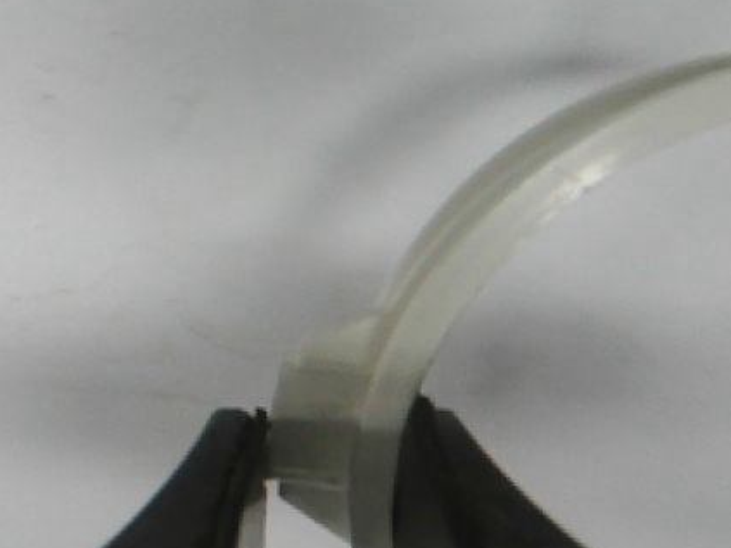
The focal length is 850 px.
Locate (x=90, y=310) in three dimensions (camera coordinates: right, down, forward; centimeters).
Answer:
(-5.9, 0.8, 17.8)

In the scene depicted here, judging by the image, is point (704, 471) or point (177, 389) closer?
point (177, 389)

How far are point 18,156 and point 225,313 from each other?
0.05 metres

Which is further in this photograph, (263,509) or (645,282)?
(645,282)

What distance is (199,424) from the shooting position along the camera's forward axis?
188mm

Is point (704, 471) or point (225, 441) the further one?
point (704, 471)

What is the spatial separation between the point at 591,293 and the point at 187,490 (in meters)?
0.12

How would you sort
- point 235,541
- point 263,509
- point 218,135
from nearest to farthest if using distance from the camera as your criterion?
point 235,541, point 263,509, point 218,135

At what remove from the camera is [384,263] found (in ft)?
0.61

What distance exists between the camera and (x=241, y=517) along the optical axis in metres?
0.10

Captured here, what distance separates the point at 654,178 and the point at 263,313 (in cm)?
9.1

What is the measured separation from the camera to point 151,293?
179 mm

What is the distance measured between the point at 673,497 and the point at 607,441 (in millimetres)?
23

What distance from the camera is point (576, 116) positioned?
119 millimetres

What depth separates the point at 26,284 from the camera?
175 mm

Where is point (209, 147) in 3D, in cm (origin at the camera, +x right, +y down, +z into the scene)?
(-3.2, -2.6, 17.4)

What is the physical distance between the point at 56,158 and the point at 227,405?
6.4 centimetres

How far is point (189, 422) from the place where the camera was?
18.7cm

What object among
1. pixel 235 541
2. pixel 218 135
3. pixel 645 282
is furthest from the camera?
pixel 645 282

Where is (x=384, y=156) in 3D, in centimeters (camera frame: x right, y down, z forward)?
(0.4, -2.5, 18.0)

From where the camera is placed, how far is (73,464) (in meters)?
0.19

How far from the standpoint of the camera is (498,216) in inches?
4.51
